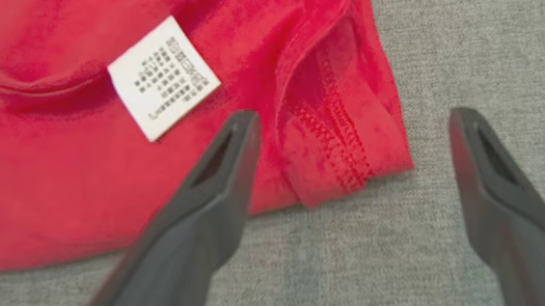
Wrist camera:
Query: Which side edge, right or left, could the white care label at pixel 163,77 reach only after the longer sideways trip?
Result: right
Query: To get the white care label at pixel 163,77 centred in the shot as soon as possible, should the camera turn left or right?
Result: left
